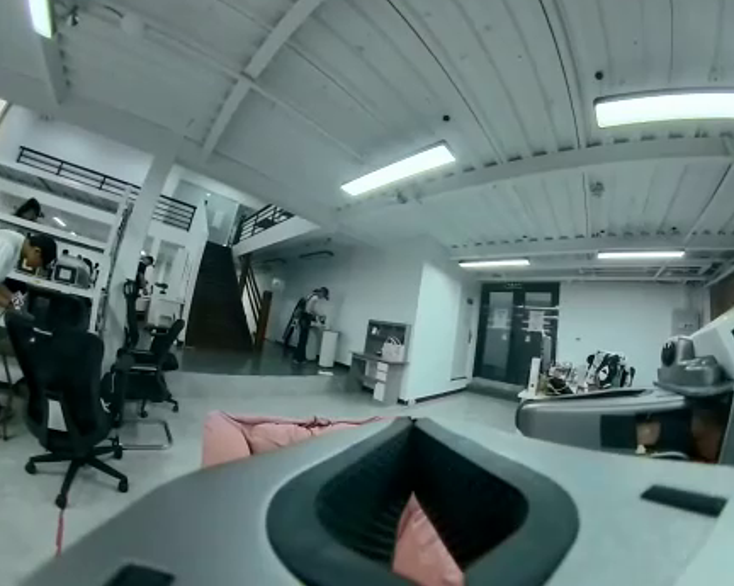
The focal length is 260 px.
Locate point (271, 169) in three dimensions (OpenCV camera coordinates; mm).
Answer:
(-1214, -1514, 2971)

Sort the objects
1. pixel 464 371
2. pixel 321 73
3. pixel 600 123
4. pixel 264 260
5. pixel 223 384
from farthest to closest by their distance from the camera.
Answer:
pixel 264 260, pixel 464 371, pixel 223 384, pixel 321 73, pixel 600 123

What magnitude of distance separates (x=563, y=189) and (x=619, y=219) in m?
1.110

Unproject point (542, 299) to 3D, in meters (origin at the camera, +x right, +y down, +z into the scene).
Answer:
(3.615, 0.137, 4.524)

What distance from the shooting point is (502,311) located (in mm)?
5041

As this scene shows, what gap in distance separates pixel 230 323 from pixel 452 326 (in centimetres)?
428.0

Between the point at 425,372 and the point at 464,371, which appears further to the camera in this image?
the point at 464,371

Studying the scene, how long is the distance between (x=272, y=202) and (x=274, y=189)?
7.07 inches

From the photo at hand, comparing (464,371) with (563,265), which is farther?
(464,371)

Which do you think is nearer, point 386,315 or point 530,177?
point 530,177

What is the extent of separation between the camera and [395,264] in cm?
448.4

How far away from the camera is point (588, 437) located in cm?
9.4

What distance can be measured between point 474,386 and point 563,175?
14.659ft

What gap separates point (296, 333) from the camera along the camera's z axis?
520.8 centimetres

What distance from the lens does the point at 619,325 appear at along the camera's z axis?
339.9 cm

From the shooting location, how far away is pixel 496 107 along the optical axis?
151.7cm

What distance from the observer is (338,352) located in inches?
193.89

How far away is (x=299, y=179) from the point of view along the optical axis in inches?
123.84

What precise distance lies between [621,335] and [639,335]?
0.363 metres

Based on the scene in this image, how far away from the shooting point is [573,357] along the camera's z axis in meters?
3.947

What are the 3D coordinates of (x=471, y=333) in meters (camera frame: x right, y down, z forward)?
(2.238, 0.892, 5.173)

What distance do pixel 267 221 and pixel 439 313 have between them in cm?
398.3

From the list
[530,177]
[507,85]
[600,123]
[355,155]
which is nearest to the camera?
[600,123]
